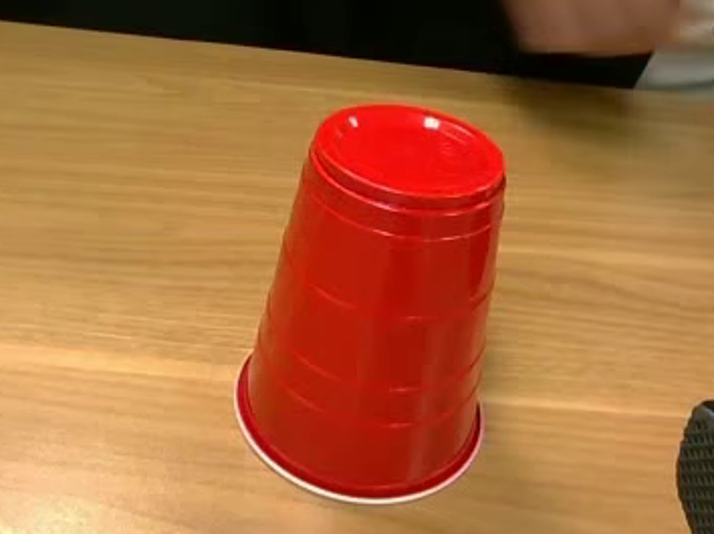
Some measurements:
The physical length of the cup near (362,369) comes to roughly 13.4 centimeters.
